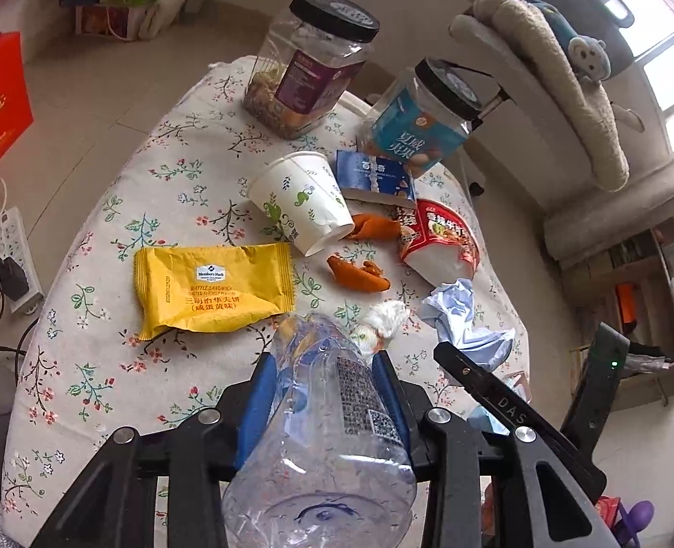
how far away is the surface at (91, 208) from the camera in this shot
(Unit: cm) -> approx. 41 cm
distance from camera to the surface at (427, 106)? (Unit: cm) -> approx. 27 cm
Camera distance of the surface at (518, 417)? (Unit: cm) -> approx. 13 cm
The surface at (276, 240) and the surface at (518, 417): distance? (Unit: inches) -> approx. 9 in
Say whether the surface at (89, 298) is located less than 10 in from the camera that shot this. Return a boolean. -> true
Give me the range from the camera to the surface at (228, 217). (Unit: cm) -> approx. 25 cm
